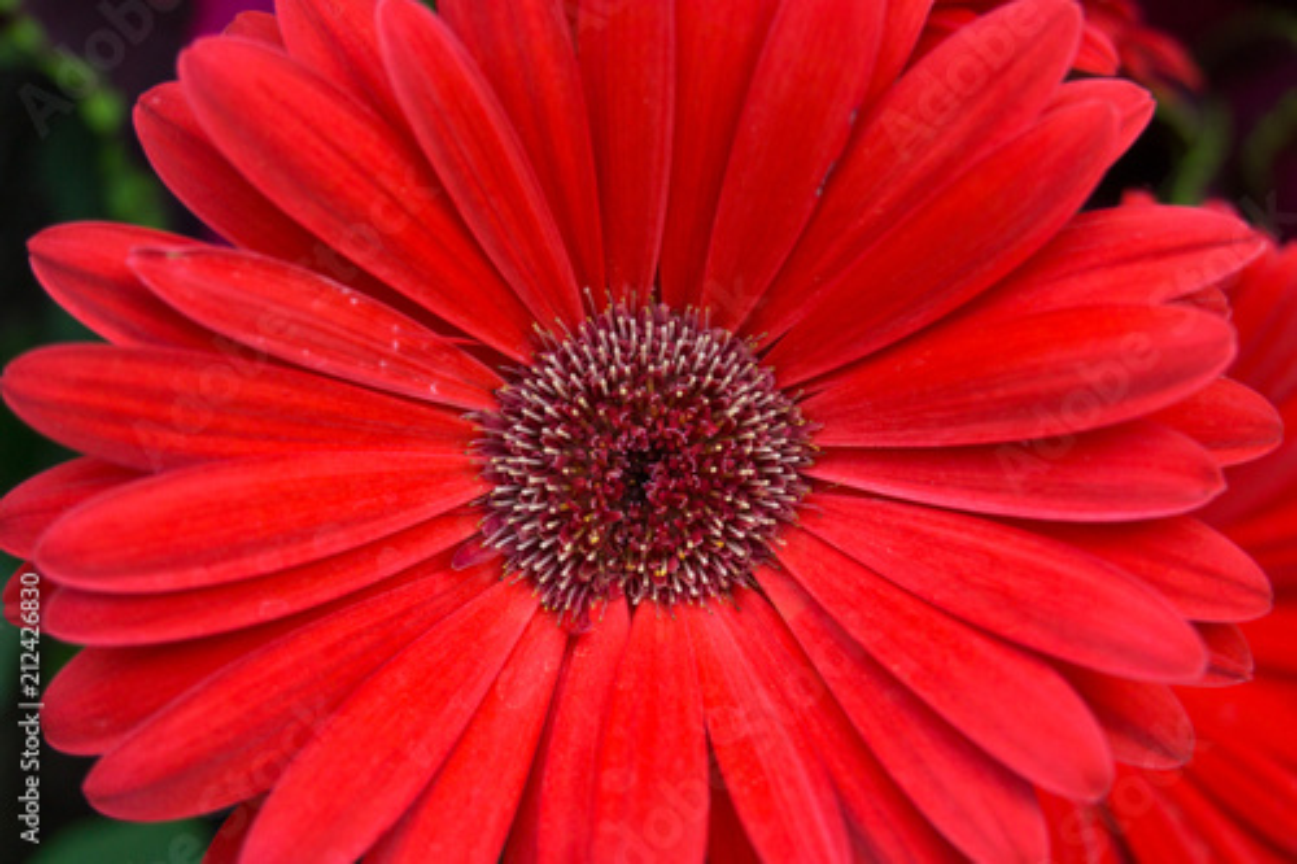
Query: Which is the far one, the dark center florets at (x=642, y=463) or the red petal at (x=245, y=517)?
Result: the dark center florets
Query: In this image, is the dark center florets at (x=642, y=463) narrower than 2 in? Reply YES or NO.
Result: YES
